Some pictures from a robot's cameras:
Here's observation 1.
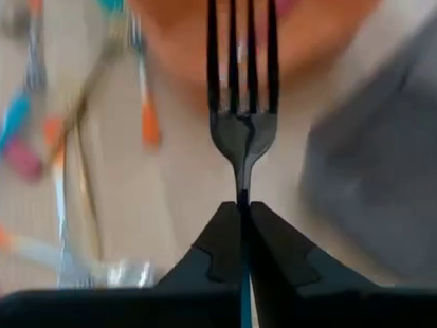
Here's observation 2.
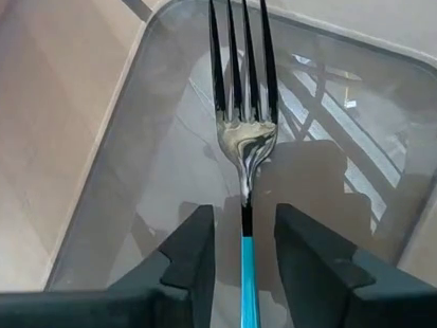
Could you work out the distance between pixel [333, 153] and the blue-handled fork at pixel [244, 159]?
33 mm

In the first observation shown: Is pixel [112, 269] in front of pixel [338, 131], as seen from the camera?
Yep

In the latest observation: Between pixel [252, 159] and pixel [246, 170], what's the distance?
4 mm

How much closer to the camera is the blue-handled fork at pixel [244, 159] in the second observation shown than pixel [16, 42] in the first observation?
246 mm

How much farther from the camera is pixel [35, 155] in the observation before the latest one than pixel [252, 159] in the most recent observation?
180 mm

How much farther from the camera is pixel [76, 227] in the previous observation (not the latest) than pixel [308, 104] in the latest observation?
148 mm

